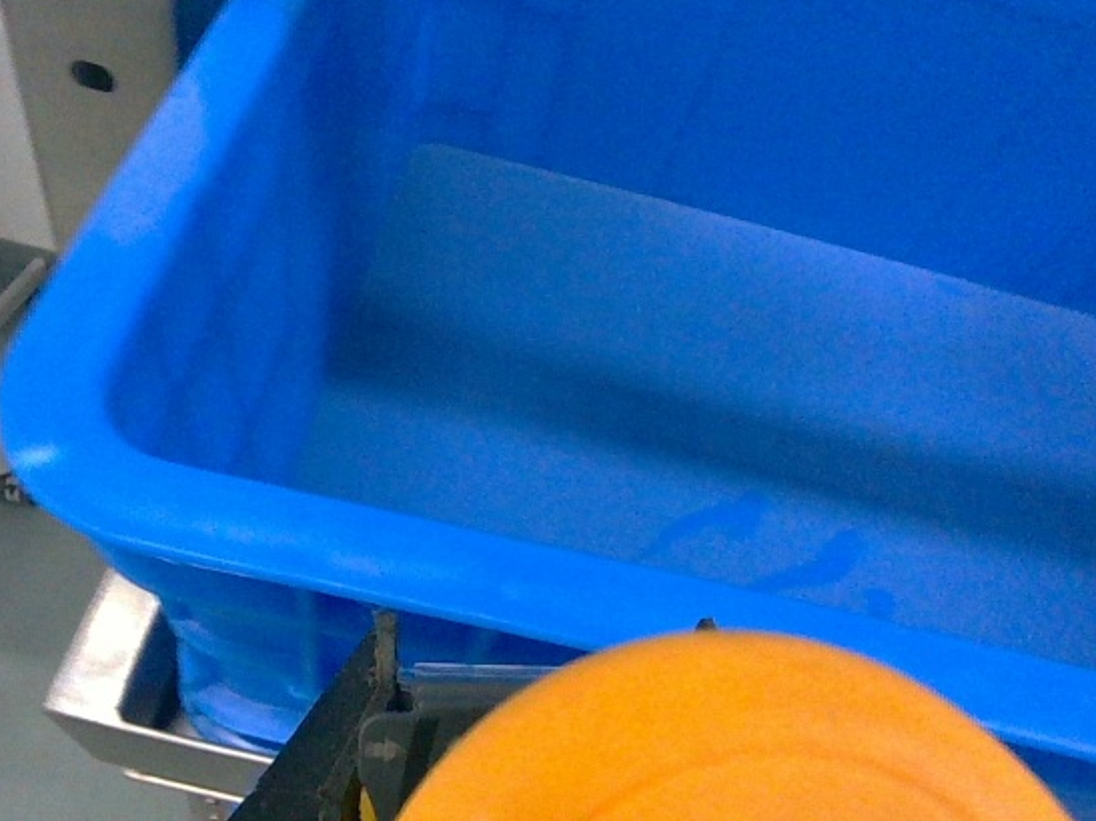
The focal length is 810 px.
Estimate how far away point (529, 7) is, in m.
0.350
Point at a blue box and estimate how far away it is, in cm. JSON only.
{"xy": [475, 575], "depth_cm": 12.4}
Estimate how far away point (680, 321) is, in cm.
37.8
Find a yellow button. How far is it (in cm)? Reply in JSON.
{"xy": [738, 793], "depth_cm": 5.7}
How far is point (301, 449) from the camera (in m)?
0.304
